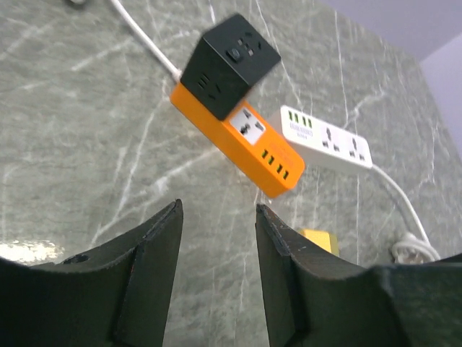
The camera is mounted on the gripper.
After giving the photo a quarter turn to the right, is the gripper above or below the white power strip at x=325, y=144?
above

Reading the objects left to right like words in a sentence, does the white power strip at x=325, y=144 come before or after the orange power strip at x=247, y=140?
after

